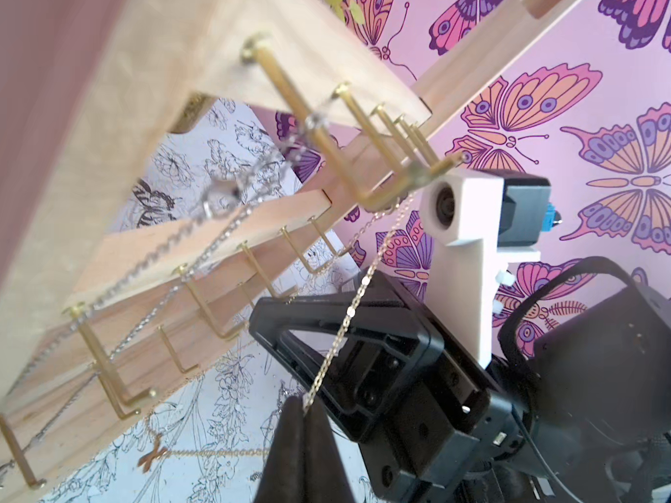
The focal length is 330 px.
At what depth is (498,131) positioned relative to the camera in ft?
1.867

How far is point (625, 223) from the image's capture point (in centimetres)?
55.3

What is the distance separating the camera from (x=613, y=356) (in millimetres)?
173

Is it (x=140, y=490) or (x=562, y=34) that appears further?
(x=562, y=34)

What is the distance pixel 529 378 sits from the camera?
0.200m

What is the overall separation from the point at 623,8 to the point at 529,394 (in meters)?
0.564

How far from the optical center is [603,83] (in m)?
0.511

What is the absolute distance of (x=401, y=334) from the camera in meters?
0.162

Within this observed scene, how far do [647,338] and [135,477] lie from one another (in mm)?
305

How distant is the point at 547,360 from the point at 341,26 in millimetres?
196

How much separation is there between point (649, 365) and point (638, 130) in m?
0.511

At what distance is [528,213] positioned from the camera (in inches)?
6.16

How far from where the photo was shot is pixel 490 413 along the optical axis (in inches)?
5.85

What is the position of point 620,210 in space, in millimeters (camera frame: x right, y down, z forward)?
(436, -62, 551)

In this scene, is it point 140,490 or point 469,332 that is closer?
point 469,332

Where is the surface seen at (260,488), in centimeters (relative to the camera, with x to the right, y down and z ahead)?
(-1.5, 4.3, 6.6)

